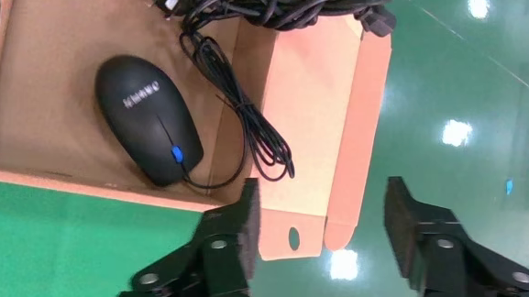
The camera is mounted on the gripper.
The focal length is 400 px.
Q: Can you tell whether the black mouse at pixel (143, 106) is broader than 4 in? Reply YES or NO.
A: NO.
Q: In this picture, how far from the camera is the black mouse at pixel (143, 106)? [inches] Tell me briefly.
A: 11.9 in from the camera.
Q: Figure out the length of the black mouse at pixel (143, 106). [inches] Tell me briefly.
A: 4.1 in end to end.
